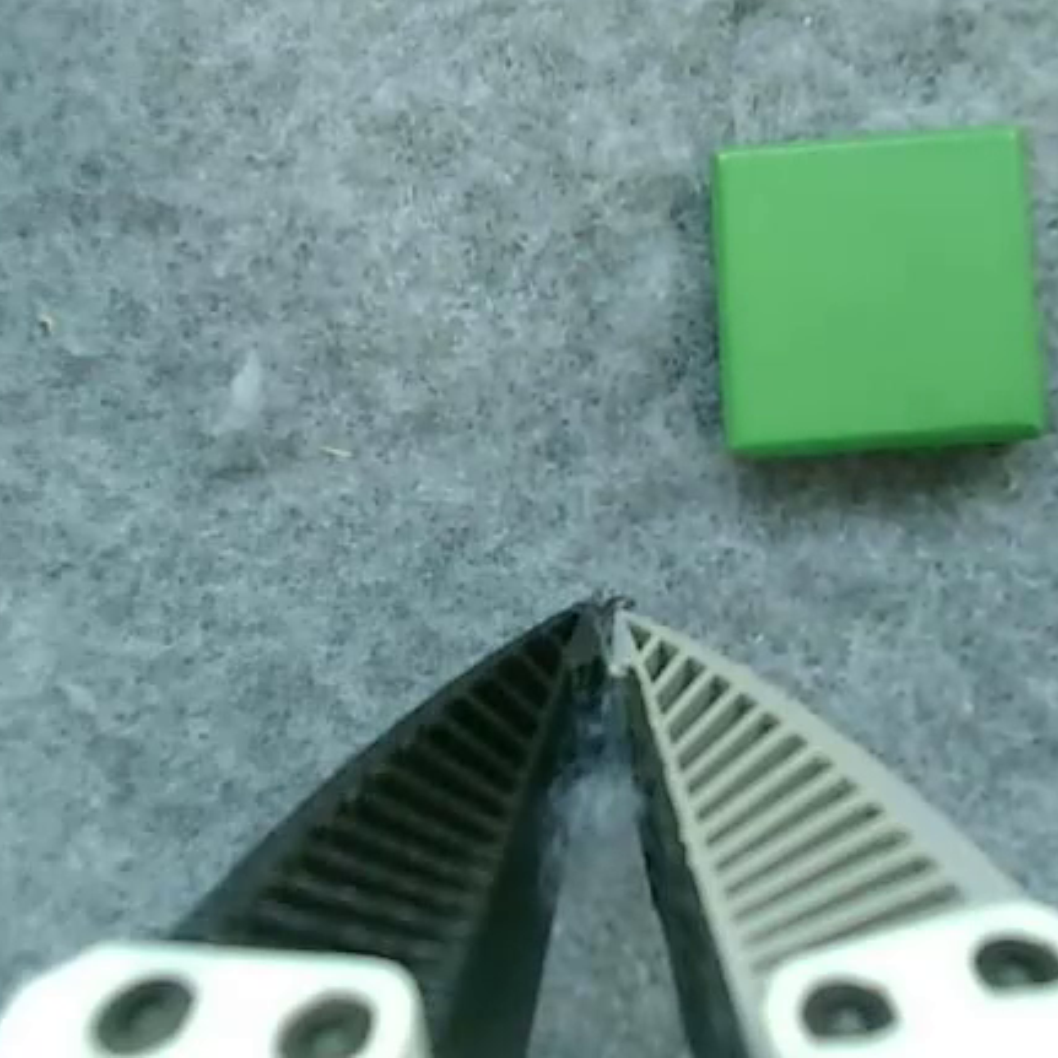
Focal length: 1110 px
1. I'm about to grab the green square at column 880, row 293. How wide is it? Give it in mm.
about 34 mm
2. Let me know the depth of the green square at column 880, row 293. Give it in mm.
about 122 mm
